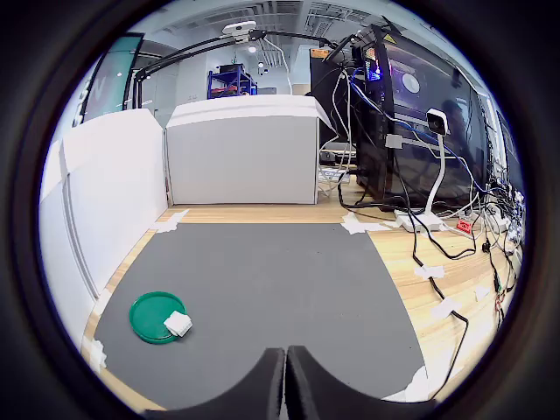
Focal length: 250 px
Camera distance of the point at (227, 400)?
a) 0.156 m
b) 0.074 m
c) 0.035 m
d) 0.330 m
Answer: c
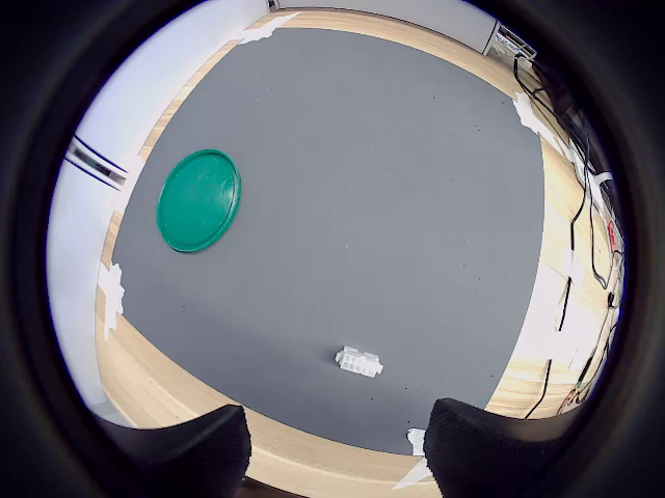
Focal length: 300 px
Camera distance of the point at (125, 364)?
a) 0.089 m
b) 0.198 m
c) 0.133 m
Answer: b
